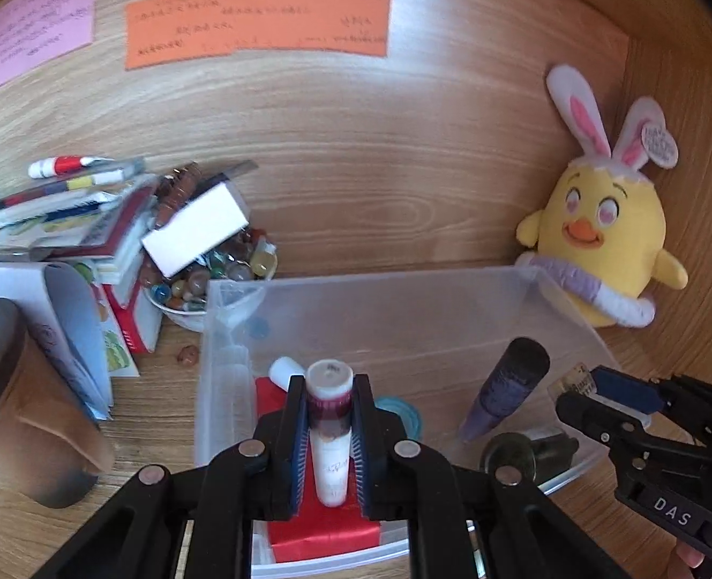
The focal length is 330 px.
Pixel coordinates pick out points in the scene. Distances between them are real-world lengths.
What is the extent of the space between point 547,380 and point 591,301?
0.266ft

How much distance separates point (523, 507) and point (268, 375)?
0.201m

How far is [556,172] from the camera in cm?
32.8

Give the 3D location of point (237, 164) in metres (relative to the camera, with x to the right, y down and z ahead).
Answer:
(-0.098, -0.106, 0.251)

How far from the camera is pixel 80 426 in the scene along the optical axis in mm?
99

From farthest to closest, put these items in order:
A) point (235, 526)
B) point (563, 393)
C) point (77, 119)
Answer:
point (77, 119) > point (563, 393) > point (235, 526)

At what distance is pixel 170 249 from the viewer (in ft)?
0.652

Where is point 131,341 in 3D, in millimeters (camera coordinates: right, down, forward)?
(-165, 37, 200)

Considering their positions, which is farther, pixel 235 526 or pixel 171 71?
pixel 171 71

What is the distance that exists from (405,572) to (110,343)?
249mm

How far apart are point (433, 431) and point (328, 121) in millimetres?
252

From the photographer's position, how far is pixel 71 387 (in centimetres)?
14.5

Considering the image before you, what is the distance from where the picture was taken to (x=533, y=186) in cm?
33.6

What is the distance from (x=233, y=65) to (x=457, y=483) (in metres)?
0.280

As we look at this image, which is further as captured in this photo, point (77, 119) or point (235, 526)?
point (77, 119)

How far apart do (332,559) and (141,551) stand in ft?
0.247

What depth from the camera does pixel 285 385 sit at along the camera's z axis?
202 millimetres

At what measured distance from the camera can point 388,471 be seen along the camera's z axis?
0.069 m

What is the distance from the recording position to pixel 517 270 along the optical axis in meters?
0.241

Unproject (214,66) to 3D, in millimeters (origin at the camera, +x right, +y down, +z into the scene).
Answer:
(-104, -173, 193)

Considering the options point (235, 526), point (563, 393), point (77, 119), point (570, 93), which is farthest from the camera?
point (570, 93)

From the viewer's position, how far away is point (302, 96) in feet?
0.753
